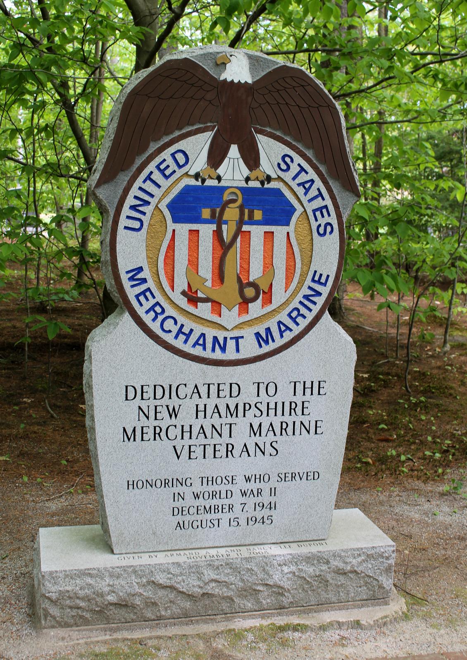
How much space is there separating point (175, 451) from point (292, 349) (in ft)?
2.73

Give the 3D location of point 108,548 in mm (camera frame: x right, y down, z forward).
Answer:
(-664, 1165, 3451)

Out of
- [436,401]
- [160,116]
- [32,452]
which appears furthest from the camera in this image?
[436,401]

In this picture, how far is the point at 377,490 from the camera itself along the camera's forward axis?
5312 millimetres

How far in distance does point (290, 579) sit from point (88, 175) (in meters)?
4.81

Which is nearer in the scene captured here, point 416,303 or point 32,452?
point 32,452

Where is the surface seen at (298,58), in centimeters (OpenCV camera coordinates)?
(97, -408, 975)

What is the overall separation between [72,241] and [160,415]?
1240 centimetres

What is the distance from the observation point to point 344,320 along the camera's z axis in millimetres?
10188

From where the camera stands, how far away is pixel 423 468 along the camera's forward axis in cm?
574

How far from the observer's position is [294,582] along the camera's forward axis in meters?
3.53

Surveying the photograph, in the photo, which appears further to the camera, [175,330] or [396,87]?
[396,87]

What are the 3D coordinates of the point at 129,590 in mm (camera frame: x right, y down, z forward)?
(-530, 1330, 3303)

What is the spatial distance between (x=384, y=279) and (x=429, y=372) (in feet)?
11.4

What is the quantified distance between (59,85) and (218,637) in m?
4.59

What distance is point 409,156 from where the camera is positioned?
6.50 m

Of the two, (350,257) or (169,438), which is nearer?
(169,438)

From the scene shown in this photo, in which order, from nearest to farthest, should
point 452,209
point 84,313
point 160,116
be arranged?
point 160,116, point 84,313, point 452,209

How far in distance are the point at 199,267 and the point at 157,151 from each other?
24.2 inches

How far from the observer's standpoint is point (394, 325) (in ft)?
35.2

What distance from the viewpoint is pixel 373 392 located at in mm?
7500

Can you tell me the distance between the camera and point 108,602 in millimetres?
3289

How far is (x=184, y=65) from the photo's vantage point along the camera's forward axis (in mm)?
3215
